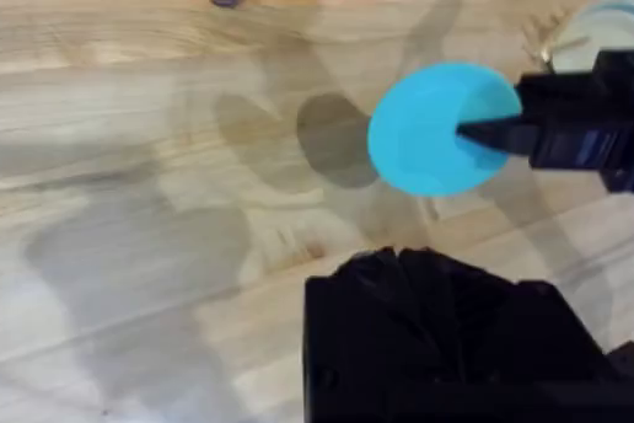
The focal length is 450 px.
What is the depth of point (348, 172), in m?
0.502
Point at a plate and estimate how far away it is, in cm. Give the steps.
Position in the image: (433, 129)
Edge pixels: (444, 64), (444, 196)
Size in the image = 196 − 64 = 132 px
Actual size ≈ 10.8 cm
Distance from the camera = focal length × actual size / size in the image = 450 × 10.8 / 132 = 36.8 cm
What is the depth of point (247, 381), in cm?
45.9
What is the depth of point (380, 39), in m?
0.517
